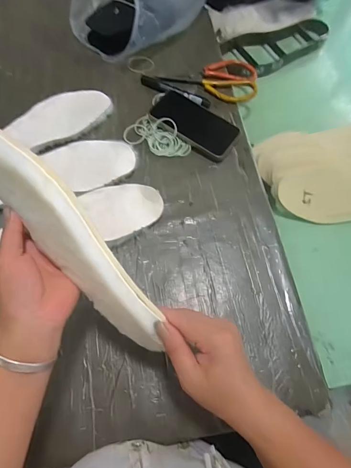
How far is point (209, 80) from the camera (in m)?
0.582
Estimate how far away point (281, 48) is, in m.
0.689
